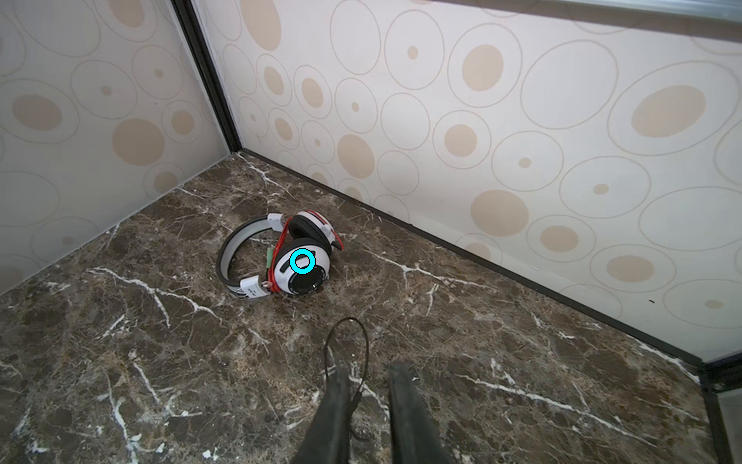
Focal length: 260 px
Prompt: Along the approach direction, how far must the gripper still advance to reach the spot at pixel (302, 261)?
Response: 30.1 cm

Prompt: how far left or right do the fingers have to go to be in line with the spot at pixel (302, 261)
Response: left 10.8 cm

